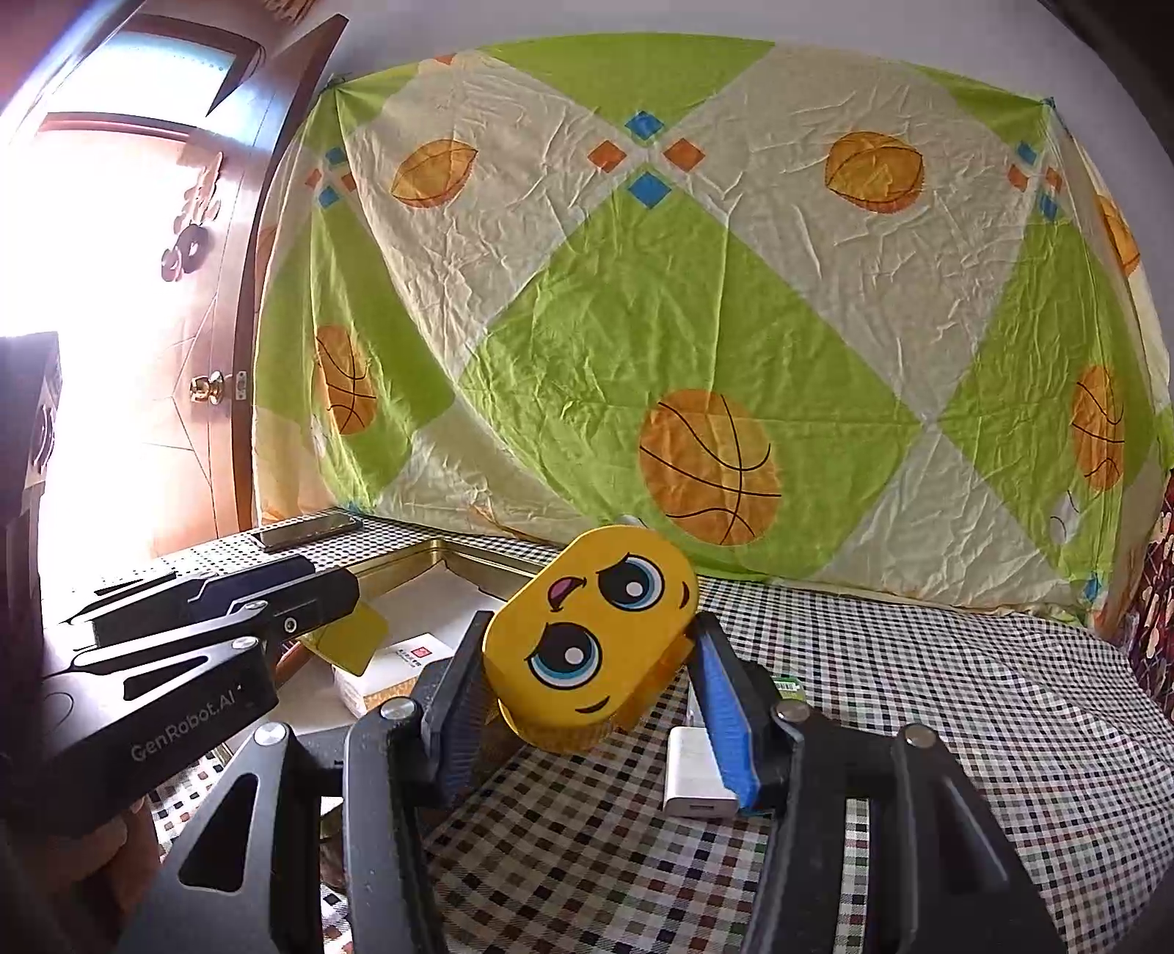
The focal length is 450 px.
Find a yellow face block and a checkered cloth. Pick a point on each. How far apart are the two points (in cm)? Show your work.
Yellow face block: pixel (588, 641), depth ≈ 10.1 cm
Checkered cloth: pixel (564, 856), depth ≈ 15.6 cm
Offset across the image ≈ 12.6 cm
Depth offset = 15.6 - 10.1 = 5.5 cm
Straight-line distance = sqrt(offset across the image^2 + depth offset^2) = sqrt(12.6^2 + 5.5^2) = 13.7 cm
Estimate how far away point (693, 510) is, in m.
0.463
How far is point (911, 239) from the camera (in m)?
0.334
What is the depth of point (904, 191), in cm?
32.2
